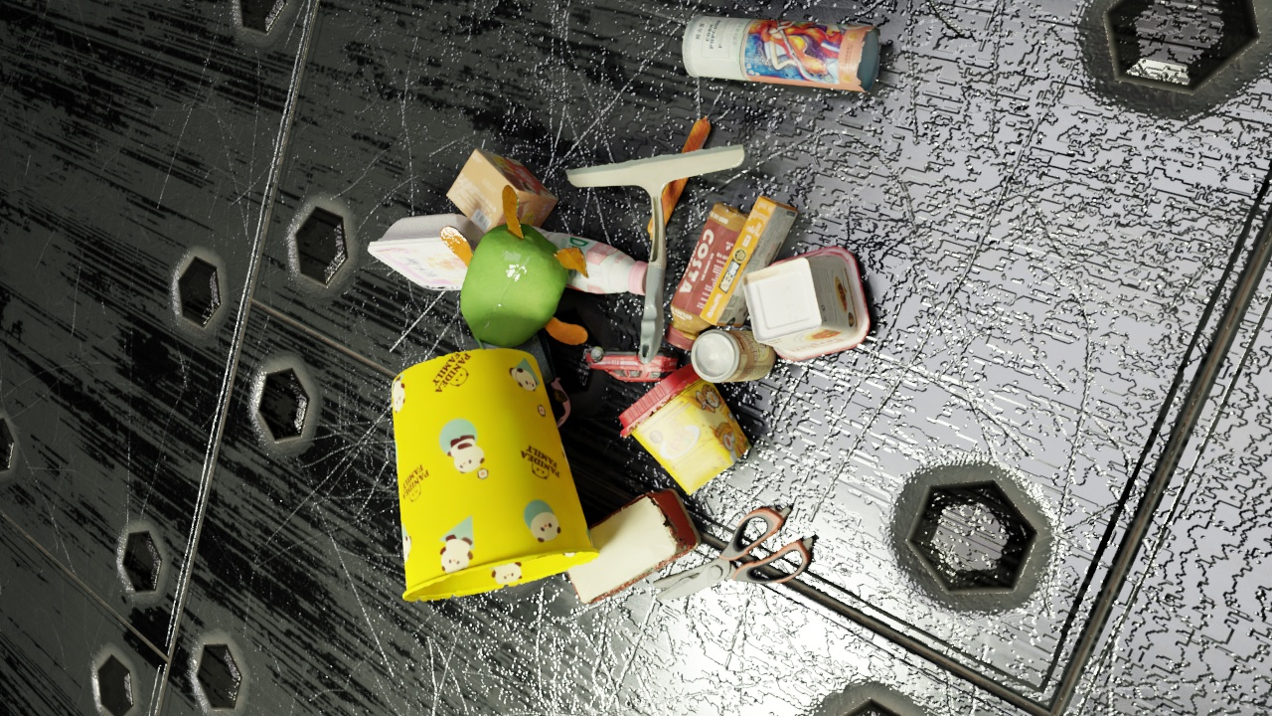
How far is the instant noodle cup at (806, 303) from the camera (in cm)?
99.1
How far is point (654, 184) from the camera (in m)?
1.07
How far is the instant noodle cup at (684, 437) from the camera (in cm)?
107.7
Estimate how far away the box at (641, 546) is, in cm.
113.7
